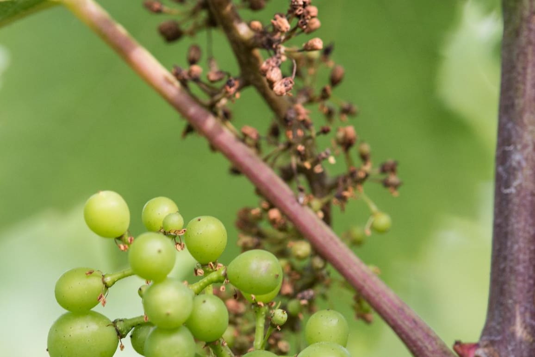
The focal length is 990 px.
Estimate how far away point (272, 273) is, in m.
0.216
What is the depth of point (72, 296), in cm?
21.3
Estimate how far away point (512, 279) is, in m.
0.260
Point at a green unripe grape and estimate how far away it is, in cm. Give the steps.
Location: (255, 272)
Endpoints: (227, 271), (282, 272)
Size in the image = √((282 - 227)² + (272 - 271)²) = 55 px
True size ≈ 1.2 cm
Distance = focal length × true size / size in the image = 990 × 1.2 / 55 = 21.6 cm
